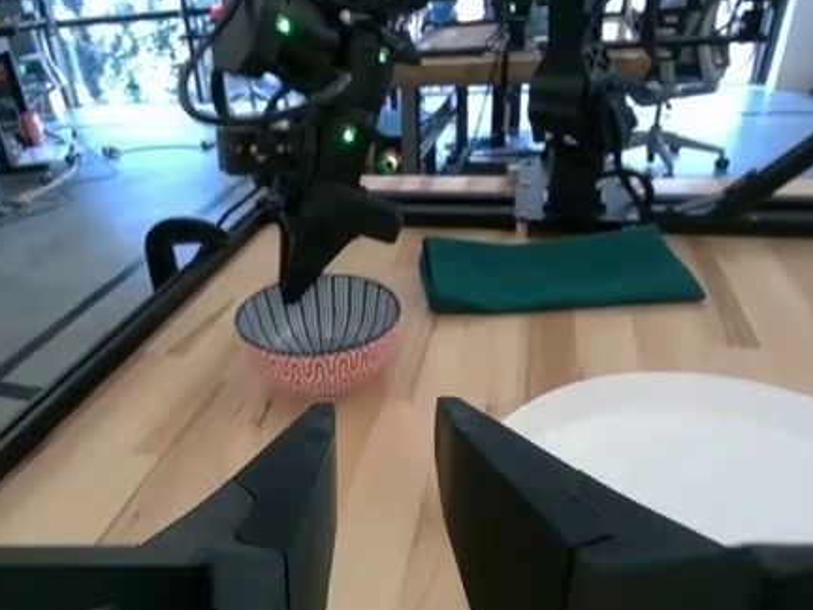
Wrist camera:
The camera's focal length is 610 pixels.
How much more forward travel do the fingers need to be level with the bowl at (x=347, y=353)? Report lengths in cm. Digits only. 28.5
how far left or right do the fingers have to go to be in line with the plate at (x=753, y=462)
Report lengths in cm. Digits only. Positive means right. 24.1
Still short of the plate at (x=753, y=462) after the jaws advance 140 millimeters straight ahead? yes
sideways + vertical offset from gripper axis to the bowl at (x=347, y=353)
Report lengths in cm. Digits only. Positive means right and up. 0.3, -10.6
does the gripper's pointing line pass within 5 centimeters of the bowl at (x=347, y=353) no
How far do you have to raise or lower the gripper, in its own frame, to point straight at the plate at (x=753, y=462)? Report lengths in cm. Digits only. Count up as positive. -14.4
